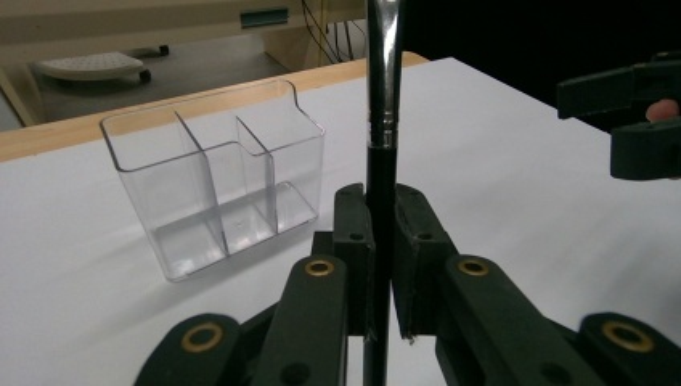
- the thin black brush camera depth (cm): 7.3
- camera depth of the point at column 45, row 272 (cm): 24.1
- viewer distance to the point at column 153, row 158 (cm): 23.7
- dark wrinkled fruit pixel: can't see any dark wrinkled fruit
